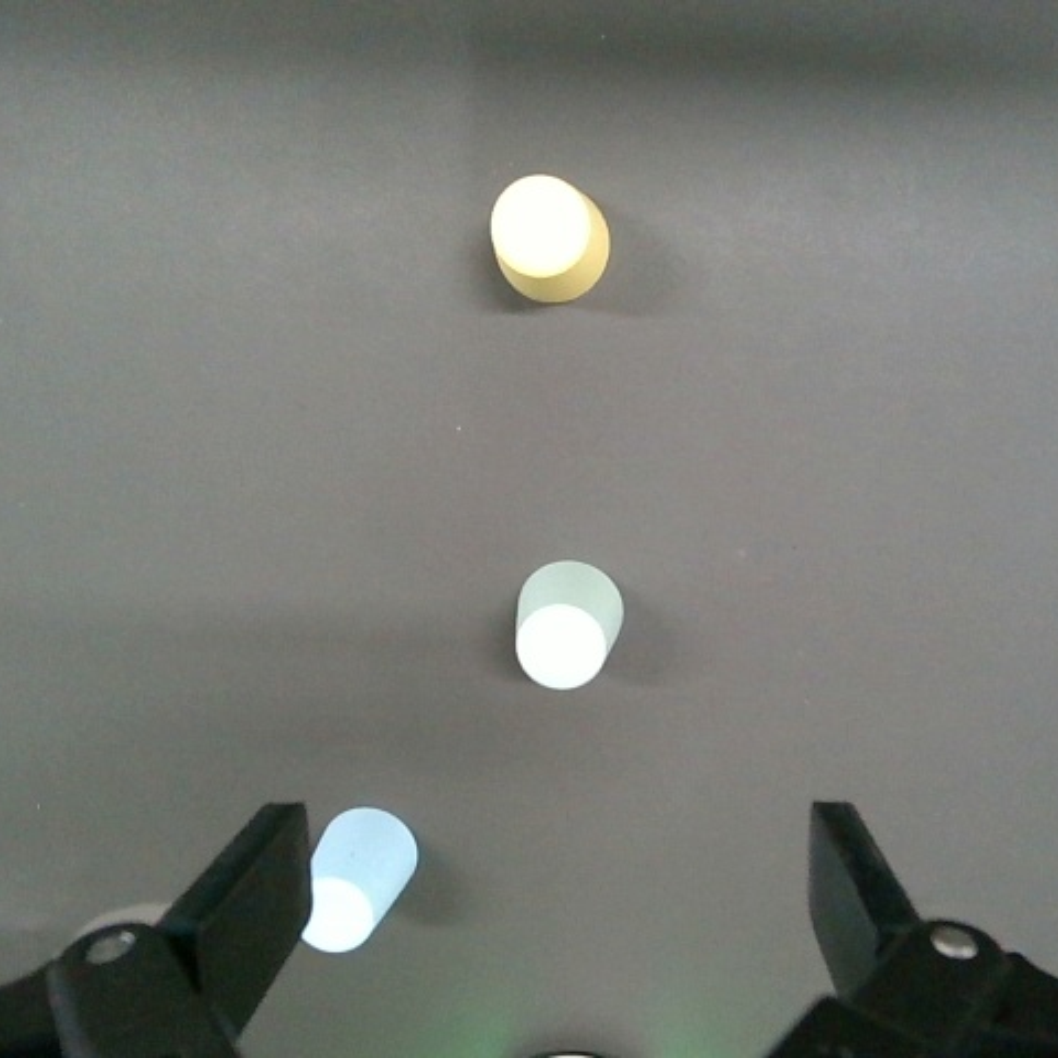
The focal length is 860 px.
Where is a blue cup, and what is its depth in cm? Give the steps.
Location: (355, 880)
Endpoints: (319, 949), (386, 815)
Size in pixels = √((386 - 319)² + (949 - 815)²) = 150 px
Real size ≈ 10.1 cm
Distance from the camera = focal length × real size / size in pixels = 860 × 10.1 / 150 = 57.9 cm
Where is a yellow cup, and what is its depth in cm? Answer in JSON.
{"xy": [552, 241], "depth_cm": 48.3}
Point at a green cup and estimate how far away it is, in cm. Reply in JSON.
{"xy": [565, 624], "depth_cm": 52.8}
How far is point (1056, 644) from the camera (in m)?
0.61
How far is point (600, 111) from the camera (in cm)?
55.2
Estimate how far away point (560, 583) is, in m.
0.57
